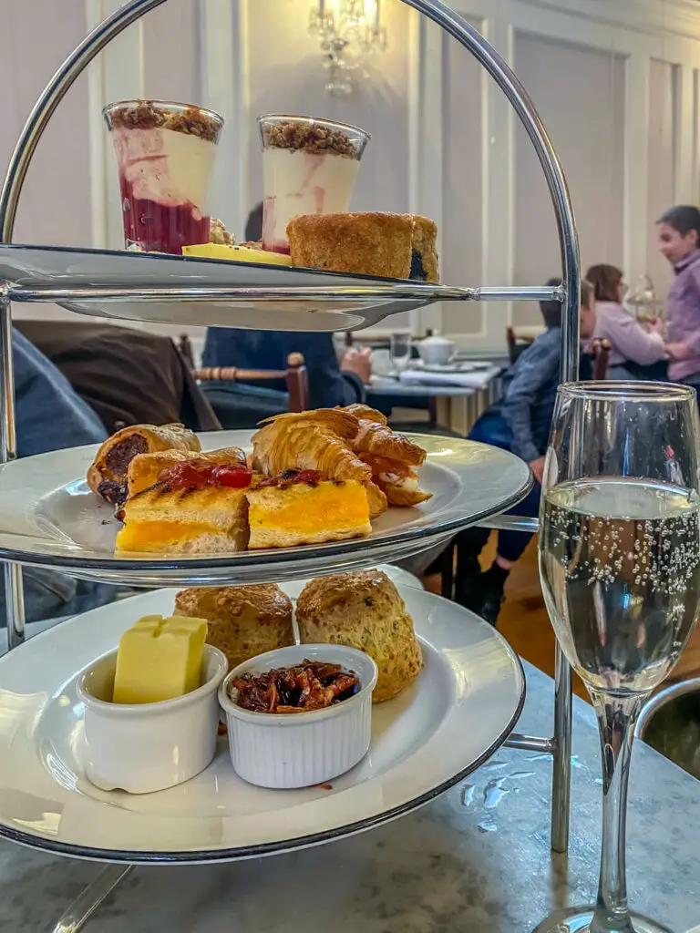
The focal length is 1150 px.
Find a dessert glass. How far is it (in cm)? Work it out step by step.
Pixel: (164, 171)
Opposite edges: (159, 101), (168, 251)
Size in pixels = √((168 − 159)² + (251 − 101)²) = 150 px
Actual size ≈ 6.5 cm
Depth = focal length × actual size / size in pixels = 1150 × 6.5 / 150 = 49.8 cm
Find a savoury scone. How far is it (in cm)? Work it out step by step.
Pixel: (363, 624)
Opposite edges: (313, 579), (419, 672)
Size in pixels = √((419 − 313)² + (672 − 579)²) = 141 px
Actual size ≈ 6.8 cm
Depth = focal length × actual size / size in pixels = 1150 × 6.8 / 141 = 55.5 cm
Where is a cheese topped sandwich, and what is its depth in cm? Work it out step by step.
Pixel: (189, 509)
Opposite edges: (118, 534), (246, 490)
Size in pixels = √((246 − 118)² + (534 − 490)²) = 135 px
Actual size ≈ 5.4 cm
Depth = focal length × actual size / size in pixels = 1150 × 5.4 / 135 = 46.0 cm
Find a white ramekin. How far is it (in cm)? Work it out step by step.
Pixel: (301, 733)
Opposite edges: (233, 768), (377, 672)
Size in pixels = √((377 − 233)² + (768 − 672)²) = 173 px
Actual size ≈ 7.2 cm
Depth = focal length × actual size / size in pixels = 1150 × 7.2 / 173 = 47.9 cm
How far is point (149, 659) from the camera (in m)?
0.491
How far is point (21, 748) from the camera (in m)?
0.497
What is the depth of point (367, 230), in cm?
47.9
